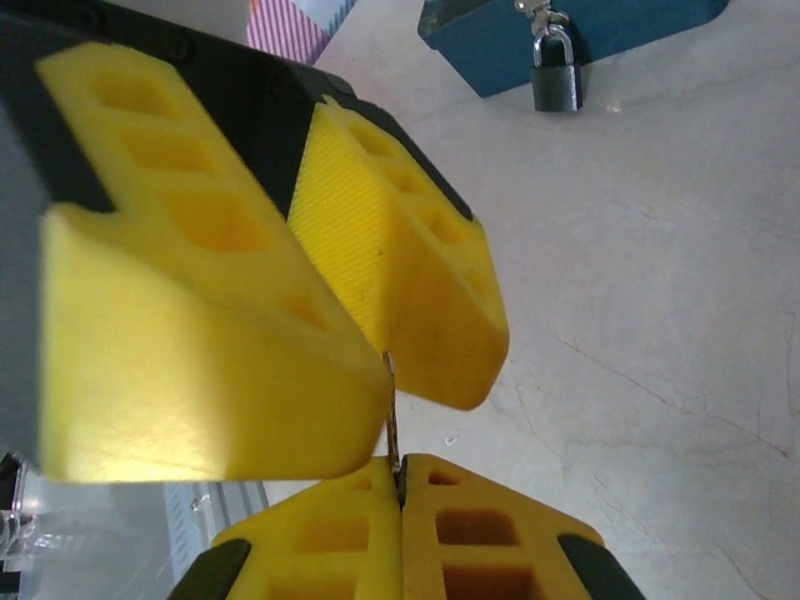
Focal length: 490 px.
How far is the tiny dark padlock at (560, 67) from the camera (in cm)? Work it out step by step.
True span: about 2.8 cm
Edges: (532, 71), (578, 66)
Span in pixels = sqrt((578 - 532)^2 + (71 - 66)^2) = 46 px
Distance from the camera = focal length * true span / span in pixels = 490 * 2.8 / 46 = 29.8 cm
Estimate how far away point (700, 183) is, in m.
0.247
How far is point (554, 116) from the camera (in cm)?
32.7
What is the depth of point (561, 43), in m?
0.298
